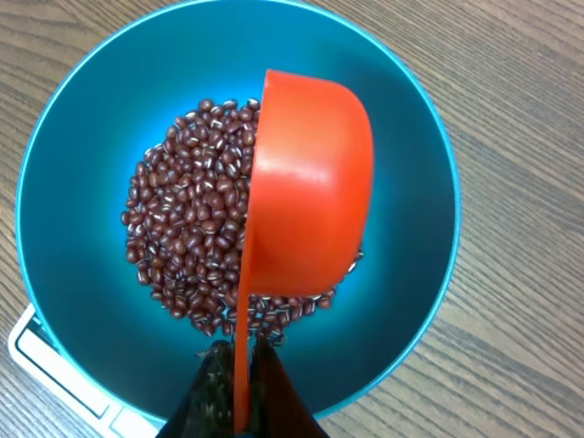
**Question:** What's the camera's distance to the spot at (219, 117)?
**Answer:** About 8.1 inches from the camera.

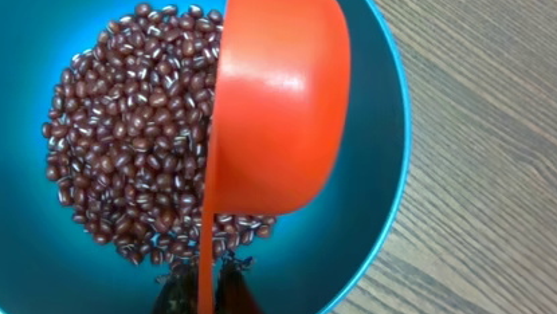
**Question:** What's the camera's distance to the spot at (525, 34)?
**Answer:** About 11.2 inches from the camera.

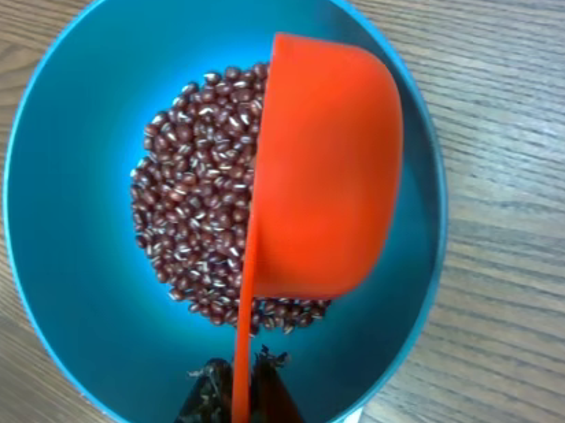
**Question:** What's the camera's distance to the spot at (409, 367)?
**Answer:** About 9.0 inches from the camera.

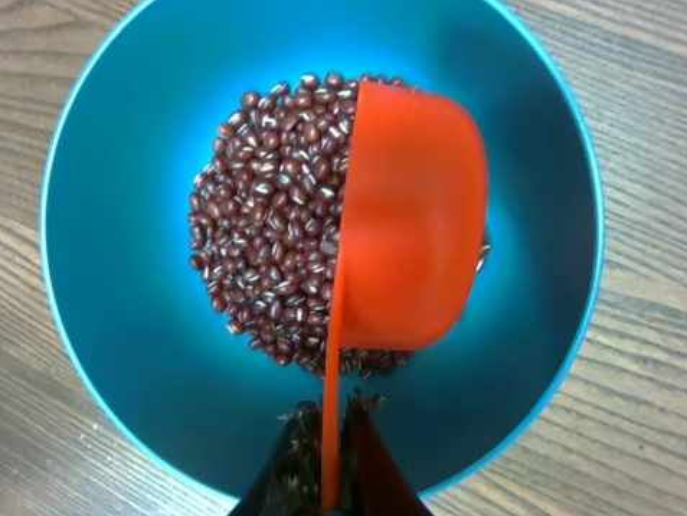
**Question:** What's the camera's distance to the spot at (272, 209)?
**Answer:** About 7.1 inches from the camera.

